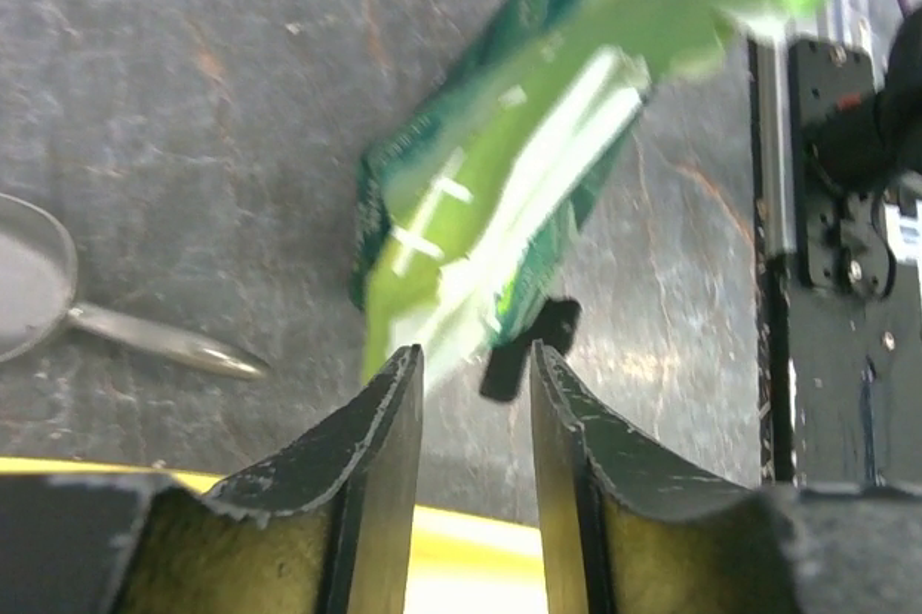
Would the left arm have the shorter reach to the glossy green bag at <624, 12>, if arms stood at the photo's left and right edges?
No.

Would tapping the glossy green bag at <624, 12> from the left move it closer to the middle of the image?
No.

